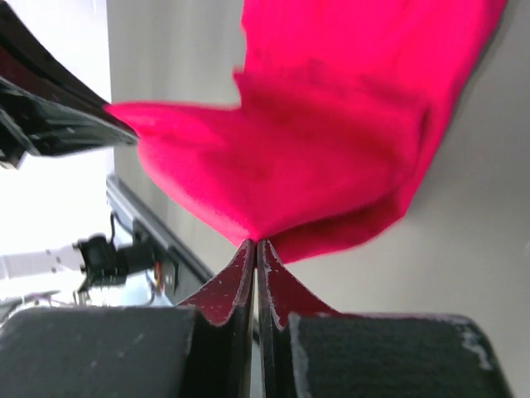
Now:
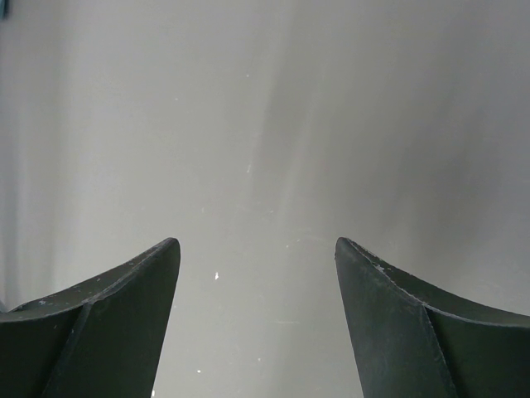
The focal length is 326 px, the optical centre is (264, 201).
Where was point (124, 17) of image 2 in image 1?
out of view
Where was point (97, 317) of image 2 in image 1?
on the gripper
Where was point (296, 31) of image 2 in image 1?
out of view
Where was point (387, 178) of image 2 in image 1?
out of view
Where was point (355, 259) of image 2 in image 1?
on the gripper
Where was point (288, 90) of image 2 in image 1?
out of view
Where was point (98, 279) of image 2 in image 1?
on the gripper
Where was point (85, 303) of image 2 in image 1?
on the gripper
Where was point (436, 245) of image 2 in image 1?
out of view
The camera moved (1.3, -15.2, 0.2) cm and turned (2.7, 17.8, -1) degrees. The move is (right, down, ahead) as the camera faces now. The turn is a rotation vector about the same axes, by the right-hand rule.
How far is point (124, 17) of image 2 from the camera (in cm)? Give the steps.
Same point in image 1: out of view, so can't triangulate
Estimated depth ≈ 30.2 cm
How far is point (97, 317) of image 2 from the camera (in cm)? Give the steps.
Same point in image 1: it moves with the camera, so can't triangulate
Estimated depth ≈ 7.5 cm
